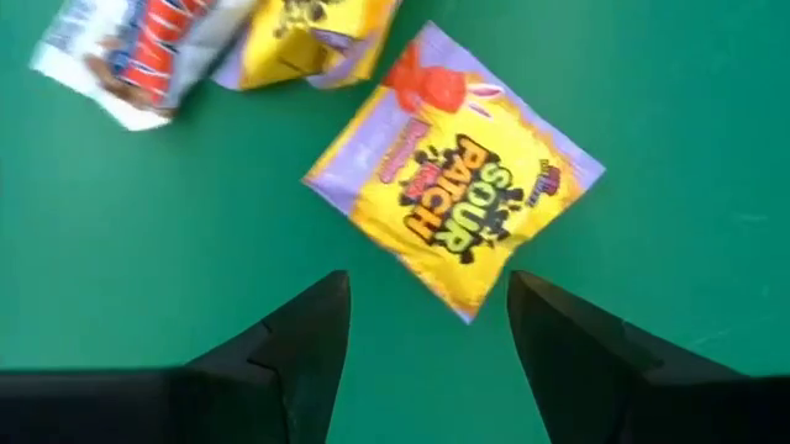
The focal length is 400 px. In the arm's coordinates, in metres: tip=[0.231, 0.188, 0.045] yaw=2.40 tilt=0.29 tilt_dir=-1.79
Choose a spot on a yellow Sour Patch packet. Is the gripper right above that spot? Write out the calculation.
Yellow Sour Patch packet: at (453, 189)
Where the gripper would land: (438, 266)
Offset right in the picture ~ 0.005 m
Offset up in the picture ~ 0.026 m
Picture right, in the arm's axes = (cos(yaw), sin(yaw)) = (cos(2.40), sin(2.40)) = (-0.737, 0.675)
Picture up, in the arm's axes = (-sin(yaw), cos(yaw)) = (-0.675, -0.737)
Move = offset right * picture right + offset up * picture up = 0.005 * (-0.737, 0.675) + 0.026 * (-0.675, -0.737) = (-0.021, -0.016) m
Target = tip + move = (0.231, 0.188) + (-0.021, -0.016) = (0.210, 0.172) m
Distance to move = sqrt((-0.021)**2 + (-0.016)**2) = 0.026 m
Lined up (within 0.02 m)? 0.026 >= 0.02, so no
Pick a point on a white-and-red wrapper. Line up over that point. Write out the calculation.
White-and-red wrapper: at (142, 56)
Where the gripper would land: (438, 266)
Offset right in the picture ~ -0.100 m
Offset up in the picture ~ 0.070 m
Picture right, in the arm's axes = (cos(yaw), sin(yaw)) = (cos(2.40), sin(2.40)) = (-0.737, 0.675)
Picture up, in the arm's axes = (-sin(yaw), cos(yaw)) = (-0.675, -0.737)
Move = offset right * picture right + offset up * picture up = -0.100 * (-0.737, 0.675) + 0.070 * (-0.675, -0.737) = (0.026, -0.119) m
Target = tip + move = (0.231, 0.188) + (0.026, -0.119) = (0.257, 0.069) m
Distance to move = sqrt(0.026**2 + (-0.119)**2) = 0.122 m
Lined up before the move (within 0.02 m)? 0.122 >= 0.02, so no
